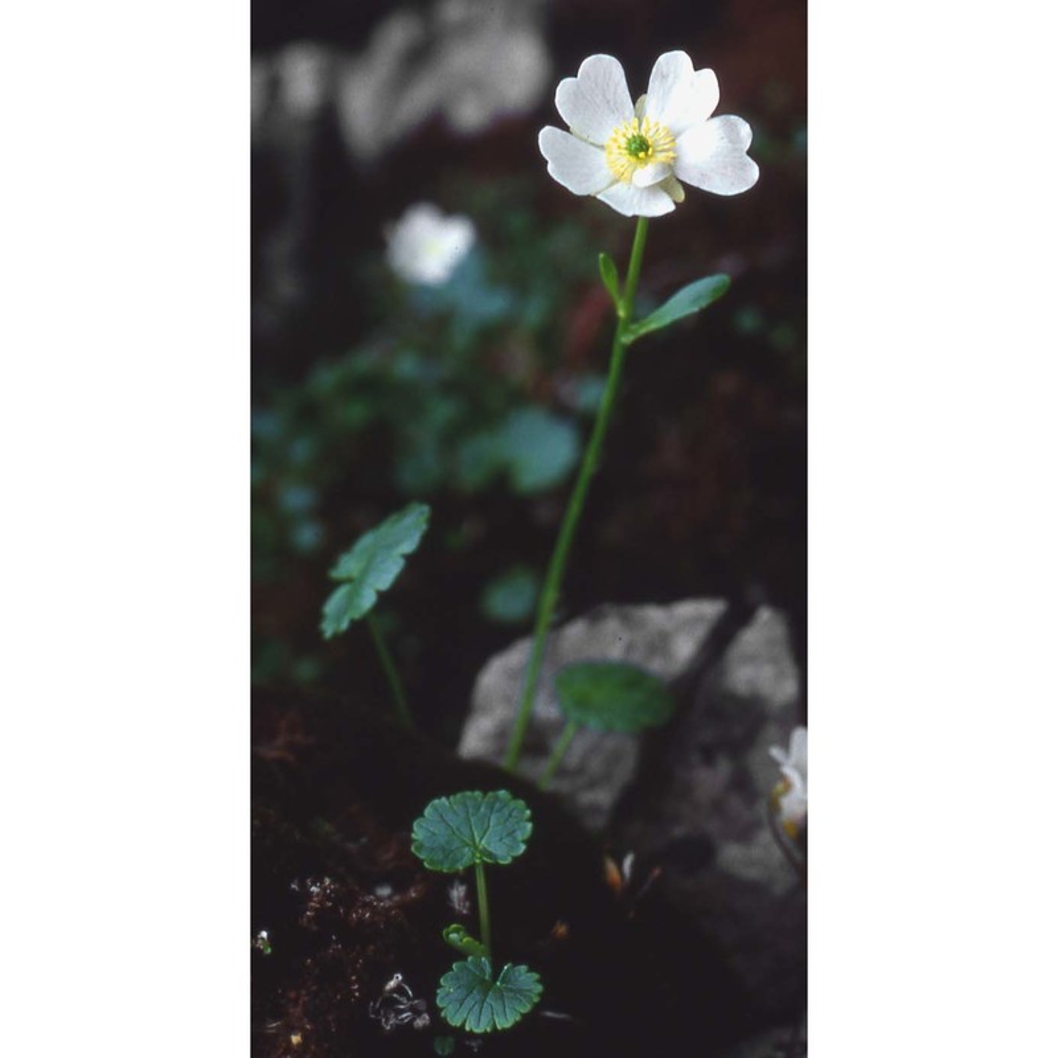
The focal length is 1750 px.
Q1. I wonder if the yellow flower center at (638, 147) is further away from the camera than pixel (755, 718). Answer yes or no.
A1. No

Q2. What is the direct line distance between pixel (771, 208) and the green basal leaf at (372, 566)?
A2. About 13 centimetres

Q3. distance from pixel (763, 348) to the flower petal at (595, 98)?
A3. About 10 centimetres

